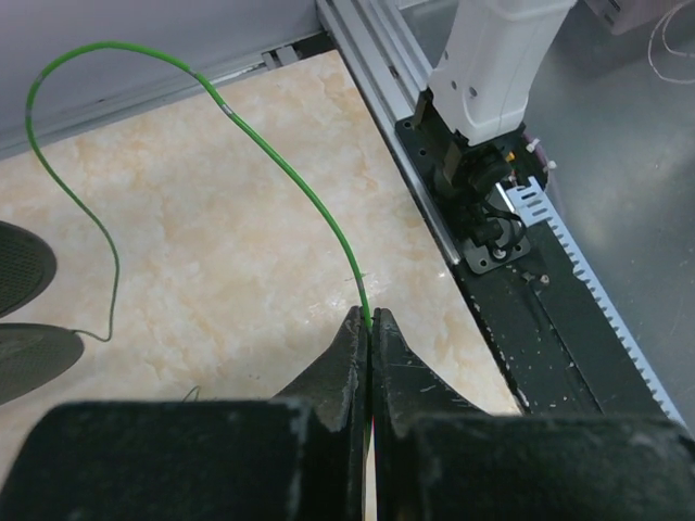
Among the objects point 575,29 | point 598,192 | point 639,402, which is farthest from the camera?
point 575,29

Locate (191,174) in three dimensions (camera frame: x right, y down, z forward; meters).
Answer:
(-0.172, -0.096, 0.530)

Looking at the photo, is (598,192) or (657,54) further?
(657,54)

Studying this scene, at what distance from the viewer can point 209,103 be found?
22.06 inches

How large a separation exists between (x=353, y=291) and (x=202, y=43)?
1.252 ft

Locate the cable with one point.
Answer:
[278, 159]

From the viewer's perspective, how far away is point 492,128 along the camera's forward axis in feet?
1.126

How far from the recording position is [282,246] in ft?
1.631

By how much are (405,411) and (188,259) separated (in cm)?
45.8

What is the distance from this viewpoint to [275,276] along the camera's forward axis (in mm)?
486

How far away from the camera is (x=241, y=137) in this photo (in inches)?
21.41

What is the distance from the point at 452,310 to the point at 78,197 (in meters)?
0.421

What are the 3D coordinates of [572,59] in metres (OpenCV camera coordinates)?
(0.279, -0.249, 0.563)

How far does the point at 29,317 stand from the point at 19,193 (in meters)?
0.146

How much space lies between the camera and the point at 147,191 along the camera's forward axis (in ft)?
1.720

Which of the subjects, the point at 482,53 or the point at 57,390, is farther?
the point at 57,390

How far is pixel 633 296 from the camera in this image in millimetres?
462

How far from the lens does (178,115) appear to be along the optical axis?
556mm
